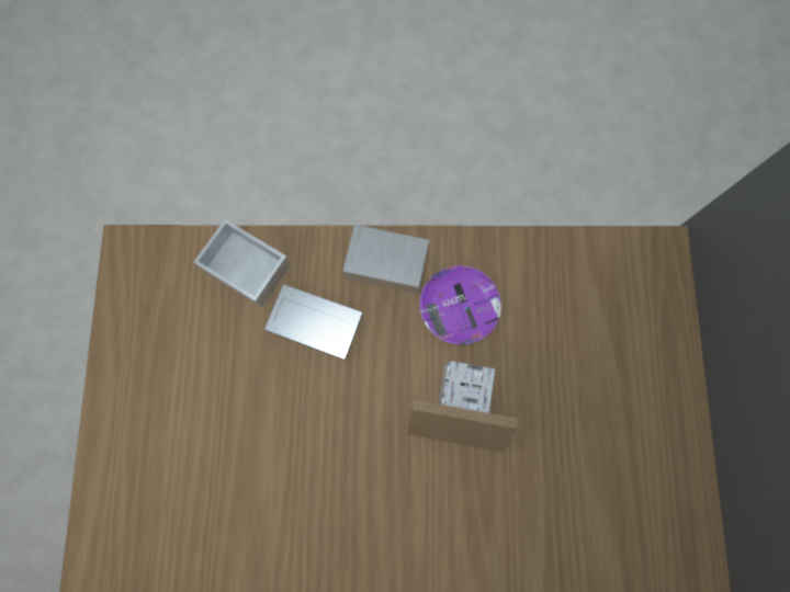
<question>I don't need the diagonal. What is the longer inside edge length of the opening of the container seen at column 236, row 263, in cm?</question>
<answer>11.4 cm</answer>
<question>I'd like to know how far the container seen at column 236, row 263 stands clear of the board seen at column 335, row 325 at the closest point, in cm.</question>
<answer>1.3 cm</answer>
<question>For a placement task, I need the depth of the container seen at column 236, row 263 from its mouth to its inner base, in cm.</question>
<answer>4.6 cm</answer>
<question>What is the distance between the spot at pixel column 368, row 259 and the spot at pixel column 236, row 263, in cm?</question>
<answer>23.6 cm</answer>
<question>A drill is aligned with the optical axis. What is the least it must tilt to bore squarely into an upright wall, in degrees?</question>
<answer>76 deg</answer>
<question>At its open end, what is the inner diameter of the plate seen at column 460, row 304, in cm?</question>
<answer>13.1 cm</answer>
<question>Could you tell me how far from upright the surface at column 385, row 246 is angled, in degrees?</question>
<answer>90 deg</answer>
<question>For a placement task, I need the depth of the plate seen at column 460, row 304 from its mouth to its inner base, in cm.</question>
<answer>0.9 cm</answer>
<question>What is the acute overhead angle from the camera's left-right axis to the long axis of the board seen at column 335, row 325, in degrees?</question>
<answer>20 deg</answer>
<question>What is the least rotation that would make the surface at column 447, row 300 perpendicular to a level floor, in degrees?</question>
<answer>90 deg</answer>
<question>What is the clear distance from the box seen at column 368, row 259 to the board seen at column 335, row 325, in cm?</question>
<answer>4.9 cm</answer>
